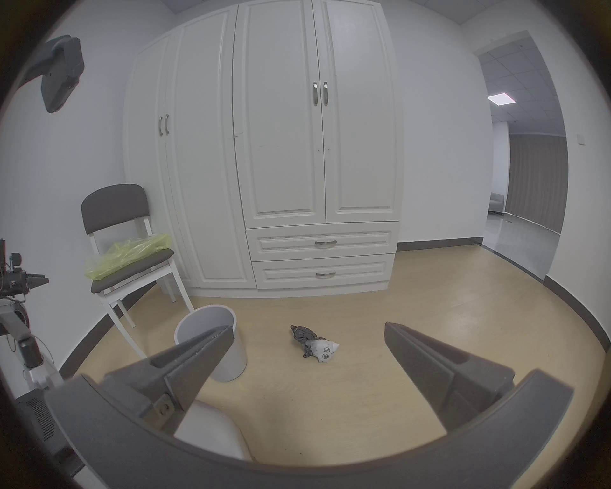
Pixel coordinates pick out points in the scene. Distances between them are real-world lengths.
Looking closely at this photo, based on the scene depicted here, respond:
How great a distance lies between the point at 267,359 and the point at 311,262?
1.670 ft

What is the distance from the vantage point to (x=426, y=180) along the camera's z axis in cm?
118.9

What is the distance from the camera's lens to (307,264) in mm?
870

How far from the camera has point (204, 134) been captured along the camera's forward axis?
1.988 feet

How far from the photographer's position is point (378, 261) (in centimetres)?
86.9

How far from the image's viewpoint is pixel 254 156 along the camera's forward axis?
26.09 inches

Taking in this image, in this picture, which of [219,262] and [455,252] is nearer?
[219,262]

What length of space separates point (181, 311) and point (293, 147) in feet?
3.651

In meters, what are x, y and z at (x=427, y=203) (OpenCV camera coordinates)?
(1.125, -0.382, 1.270)

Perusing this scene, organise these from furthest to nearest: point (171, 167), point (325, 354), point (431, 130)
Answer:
point (431, 130) → point (171, 167) → point (325, 354)

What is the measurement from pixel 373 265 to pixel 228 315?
0.760m

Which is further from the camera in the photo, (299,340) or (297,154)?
(297,154)

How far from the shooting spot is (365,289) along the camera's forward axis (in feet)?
3.120

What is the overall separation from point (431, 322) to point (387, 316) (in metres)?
0.239

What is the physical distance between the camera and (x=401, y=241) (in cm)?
141.9

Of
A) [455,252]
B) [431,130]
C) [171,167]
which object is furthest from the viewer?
[455,252]

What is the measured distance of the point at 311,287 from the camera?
934 millimetres

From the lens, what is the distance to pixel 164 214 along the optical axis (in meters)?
0.745

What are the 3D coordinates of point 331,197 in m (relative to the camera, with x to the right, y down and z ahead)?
(0.124, -0.221, 0.740)

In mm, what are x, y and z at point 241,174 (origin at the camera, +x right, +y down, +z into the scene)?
(-290, -320, 691)

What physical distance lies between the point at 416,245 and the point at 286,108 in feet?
5.166

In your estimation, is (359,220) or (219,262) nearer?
(359,220)

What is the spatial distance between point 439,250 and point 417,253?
313mm
